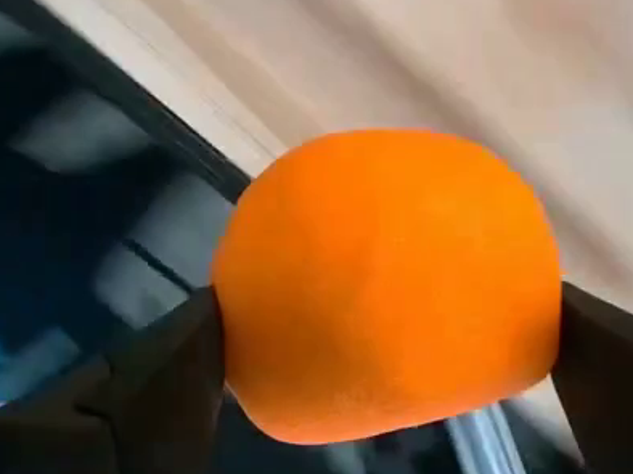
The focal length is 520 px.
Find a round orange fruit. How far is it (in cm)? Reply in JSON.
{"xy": [392, 281], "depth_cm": 8.6}
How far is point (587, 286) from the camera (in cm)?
19.9
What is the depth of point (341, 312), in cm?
8.6
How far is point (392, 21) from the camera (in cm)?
17.2
